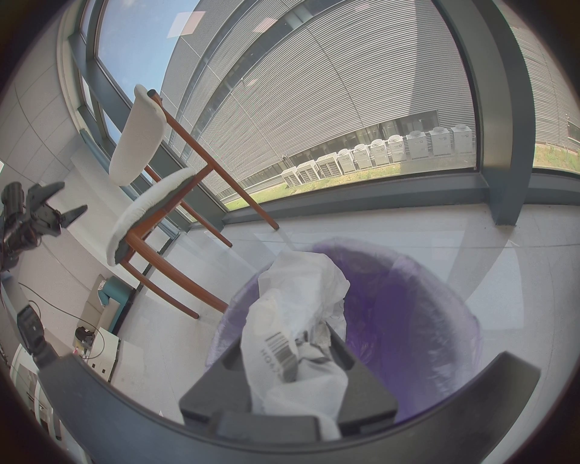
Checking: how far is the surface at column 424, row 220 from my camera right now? 0.327 m
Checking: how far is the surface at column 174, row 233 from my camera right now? 2.309 m
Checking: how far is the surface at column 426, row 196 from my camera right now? 0.323 m
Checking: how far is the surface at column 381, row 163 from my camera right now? 0.406 m
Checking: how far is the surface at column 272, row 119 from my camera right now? 0.456 m
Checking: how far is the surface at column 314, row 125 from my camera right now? 0.415 m
